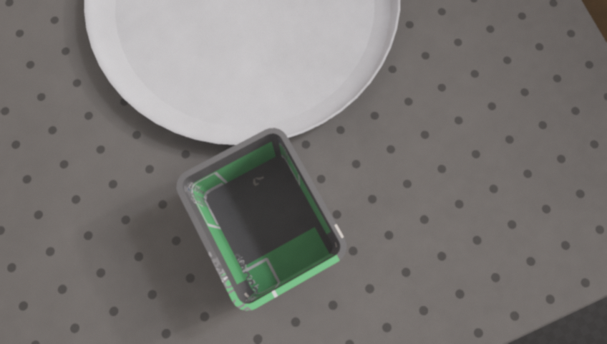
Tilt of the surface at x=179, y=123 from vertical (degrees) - 61°
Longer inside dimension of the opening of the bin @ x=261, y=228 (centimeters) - 8.6 cm
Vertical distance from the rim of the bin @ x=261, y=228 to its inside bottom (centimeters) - 6.8 cm
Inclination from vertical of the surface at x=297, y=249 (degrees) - 90°
